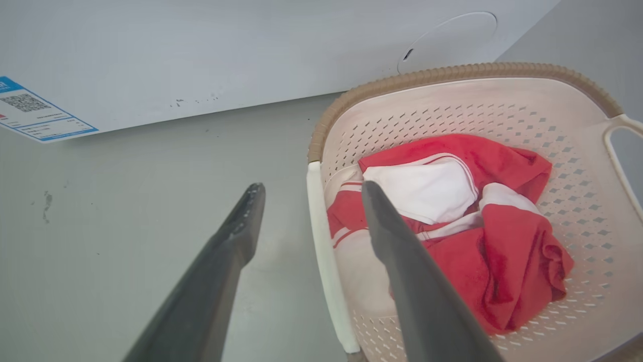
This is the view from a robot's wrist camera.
Q1. Under 40 centimetres from the camera, the point at pixel 201,50? (yes/no)
A1. yes

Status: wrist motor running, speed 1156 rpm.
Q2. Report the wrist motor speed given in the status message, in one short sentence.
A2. The wrist motor speed is 1156 rpm.

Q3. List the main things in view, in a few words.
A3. Basket, red and white cloth, white panel with a sticker, gripper fingers.

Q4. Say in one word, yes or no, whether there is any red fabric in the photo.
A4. Yes

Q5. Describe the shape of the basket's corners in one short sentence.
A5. The basket's corners are rounded.

